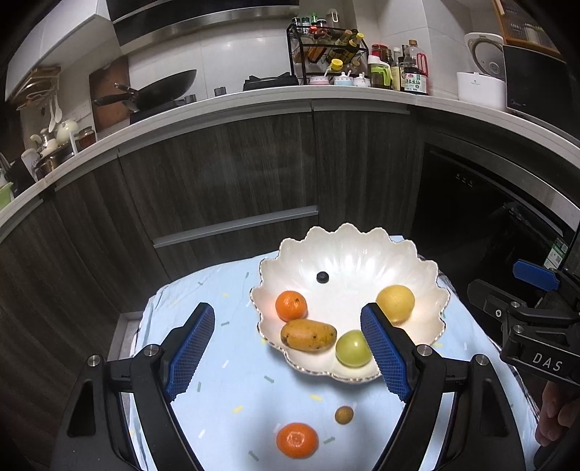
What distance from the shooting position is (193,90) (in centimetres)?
81.7

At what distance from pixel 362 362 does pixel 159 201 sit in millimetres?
666

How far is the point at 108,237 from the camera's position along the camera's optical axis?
605mm

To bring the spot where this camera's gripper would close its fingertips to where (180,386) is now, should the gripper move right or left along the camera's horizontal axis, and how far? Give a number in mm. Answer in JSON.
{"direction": "left", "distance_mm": 40}

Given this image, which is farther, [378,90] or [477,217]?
[378,90]

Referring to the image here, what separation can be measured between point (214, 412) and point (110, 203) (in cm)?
68.1

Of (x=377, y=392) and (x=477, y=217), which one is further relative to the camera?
(x=477, y=217)

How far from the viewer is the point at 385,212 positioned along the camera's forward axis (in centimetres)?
79.6

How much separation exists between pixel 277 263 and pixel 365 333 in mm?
263

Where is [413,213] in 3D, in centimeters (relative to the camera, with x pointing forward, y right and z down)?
(78.1, 50.1, -13.5)

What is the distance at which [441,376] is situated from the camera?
0.053 meters

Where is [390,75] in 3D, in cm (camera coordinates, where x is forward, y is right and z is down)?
(63.4, 41.9, -69.7)

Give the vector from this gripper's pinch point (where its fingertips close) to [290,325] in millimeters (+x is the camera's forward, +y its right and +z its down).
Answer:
(140, 5, 65)

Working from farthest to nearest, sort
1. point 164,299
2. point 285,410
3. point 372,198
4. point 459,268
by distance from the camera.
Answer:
point 372,198
point 459,268
point 164,299
point 285,410

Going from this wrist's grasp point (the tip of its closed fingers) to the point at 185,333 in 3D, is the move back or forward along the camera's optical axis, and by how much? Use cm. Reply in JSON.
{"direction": "back", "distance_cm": 4.8}

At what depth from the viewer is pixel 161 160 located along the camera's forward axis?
1.726 feet

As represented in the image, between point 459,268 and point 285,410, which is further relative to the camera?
point 459,268

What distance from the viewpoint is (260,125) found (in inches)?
21.24

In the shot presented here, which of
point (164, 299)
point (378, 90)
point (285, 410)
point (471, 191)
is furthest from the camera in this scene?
point (378, 90)

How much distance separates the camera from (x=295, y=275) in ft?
1.230

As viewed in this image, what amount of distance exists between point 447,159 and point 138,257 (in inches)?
43.28

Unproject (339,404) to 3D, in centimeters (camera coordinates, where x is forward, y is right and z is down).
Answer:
(21.9, 6.5, 19.3)

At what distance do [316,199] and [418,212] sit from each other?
414 millimetres

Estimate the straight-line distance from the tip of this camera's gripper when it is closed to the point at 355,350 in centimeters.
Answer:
15.7

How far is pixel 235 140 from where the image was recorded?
55.0cm

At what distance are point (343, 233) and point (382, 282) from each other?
11.4 cm

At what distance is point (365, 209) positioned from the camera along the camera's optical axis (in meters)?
0.772
